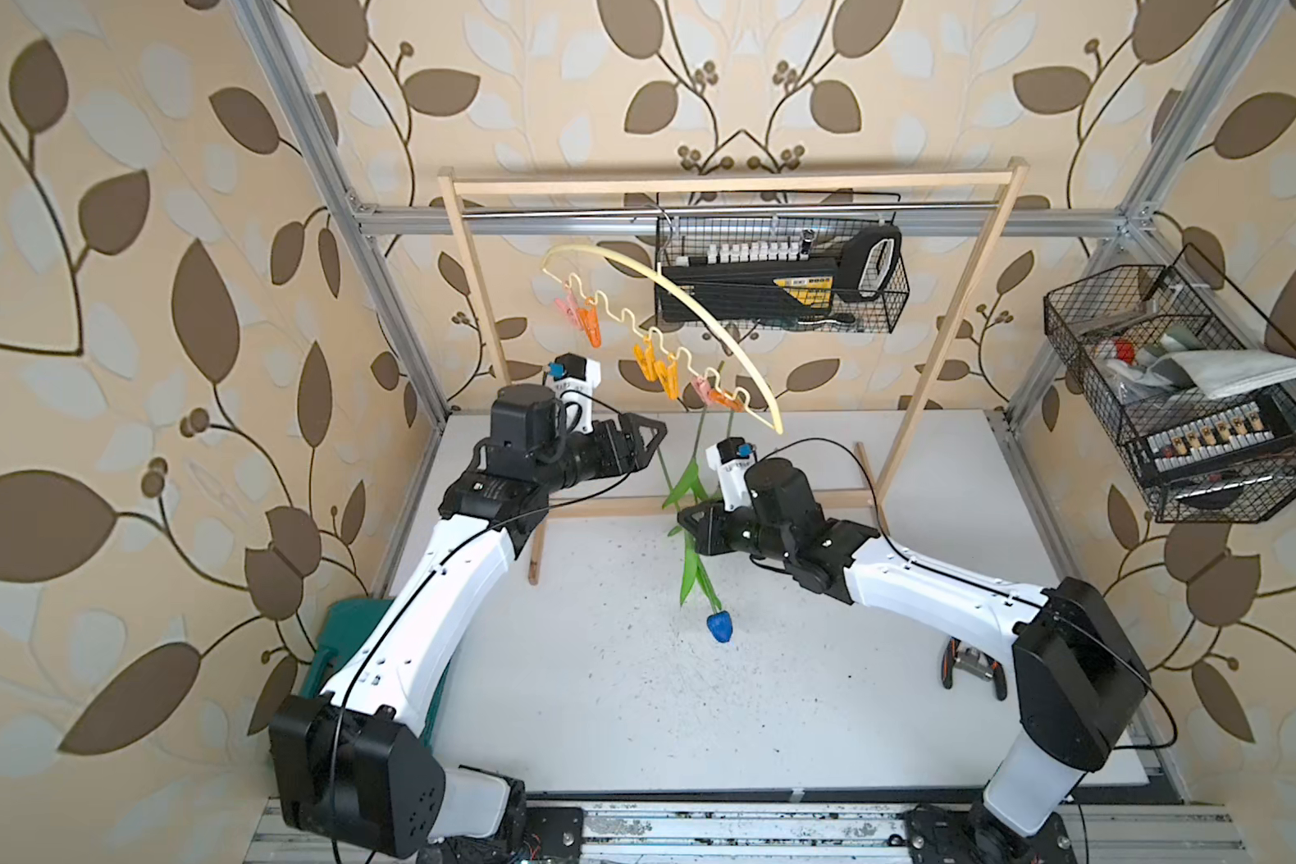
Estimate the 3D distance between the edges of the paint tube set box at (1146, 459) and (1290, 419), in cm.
13.2
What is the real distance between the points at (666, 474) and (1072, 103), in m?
0.748
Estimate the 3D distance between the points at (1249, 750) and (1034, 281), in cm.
73.5
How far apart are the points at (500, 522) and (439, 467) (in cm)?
71.6
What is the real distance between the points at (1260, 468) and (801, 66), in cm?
73.7
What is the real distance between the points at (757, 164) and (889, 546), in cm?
60.1
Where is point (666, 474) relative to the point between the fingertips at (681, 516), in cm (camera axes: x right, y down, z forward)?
-2.1, -5.8, 1.5
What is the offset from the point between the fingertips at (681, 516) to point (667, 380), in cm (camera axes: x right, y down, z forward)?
-1.9, -18.8, -1.6
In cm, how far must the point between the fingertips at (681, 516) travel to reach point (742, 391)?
20.1
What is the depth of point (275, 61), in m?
0.764
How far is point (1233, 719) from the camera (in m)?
0.767
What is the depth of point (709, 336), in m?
1.131
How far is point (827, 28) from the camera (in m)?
0.757
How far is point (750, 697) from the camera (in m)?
0.876
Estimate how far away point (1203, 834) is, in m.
0.771
